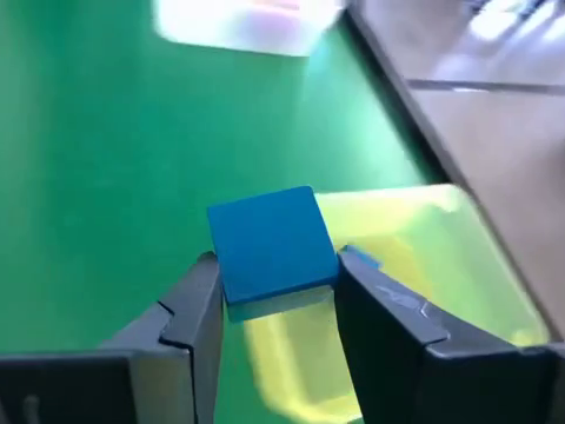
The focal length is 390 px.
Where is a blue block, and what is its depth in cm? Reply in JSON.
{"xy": [273, 246], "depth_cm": 9.6}
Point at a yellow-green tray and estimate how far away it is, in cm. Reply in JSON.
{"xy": [449, 264], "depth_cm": 30.0}
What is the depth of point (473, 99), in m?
2.057
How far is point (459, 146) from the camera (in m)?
1.813
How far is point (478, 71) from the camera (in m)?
2.216
